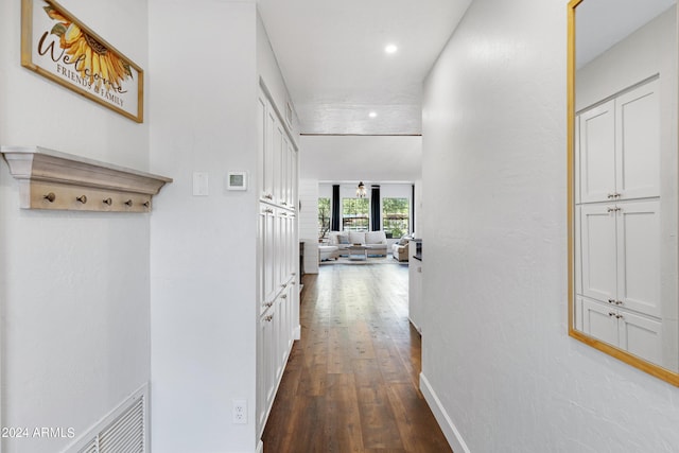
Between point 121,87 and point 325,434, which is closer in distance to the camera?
point 121,87

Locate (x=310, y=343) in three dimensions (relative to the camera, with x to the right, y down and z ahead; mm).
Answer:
(-311, 1243, 3791)

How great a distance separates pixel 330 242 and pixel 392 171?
12.4ft

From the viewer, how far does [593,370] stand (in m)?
0.96

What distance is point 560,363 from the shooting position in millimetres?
1095

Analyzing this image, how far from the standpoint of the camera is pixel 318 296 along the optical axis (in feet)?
20.2

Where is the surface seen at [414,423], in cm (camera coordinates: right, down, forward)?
(48, 127, 229)

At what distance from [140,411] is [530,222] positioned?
6.28 feet

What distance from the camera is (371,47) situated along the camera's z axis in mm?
2260

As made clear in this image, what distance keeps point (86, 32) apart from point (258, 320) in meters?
1.43

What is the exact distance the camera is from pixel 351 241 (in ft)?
39.5

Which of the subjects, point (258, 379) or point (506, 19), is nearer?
point (506, 19)

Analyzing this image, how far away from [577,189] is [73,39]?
5.68ft

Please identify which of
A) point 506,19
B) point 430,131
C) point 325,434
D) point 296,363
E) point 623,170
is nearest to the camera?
point 623,170

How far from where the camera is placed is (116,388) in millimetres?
1513

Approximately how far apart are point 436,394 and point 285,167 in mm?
2131

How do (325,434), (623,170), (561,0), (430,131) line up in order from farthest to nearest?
(430,131), (325,434), (561,0), (623,170)

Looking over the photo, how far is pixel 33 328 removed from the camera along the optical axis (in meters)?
1.12

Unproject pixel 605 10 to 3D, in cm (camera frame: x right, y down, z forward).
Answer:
(68, -55, 91)

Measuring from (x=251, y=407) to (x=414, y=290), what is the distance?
293cm

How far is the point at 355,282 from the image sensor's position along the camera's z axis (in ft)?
24.6

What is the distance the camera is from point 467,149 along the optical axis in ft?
6.07

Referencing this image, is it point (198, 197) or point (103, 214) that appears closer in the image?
point (103, 214)
